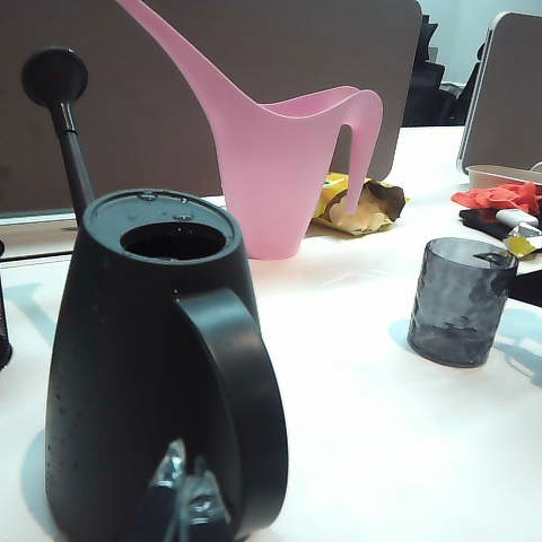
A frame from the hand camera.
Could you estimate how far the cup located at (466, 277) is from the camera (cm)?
Around 44cm.
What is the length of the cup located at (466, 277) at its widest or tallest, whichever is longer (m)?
Around 0.12m.
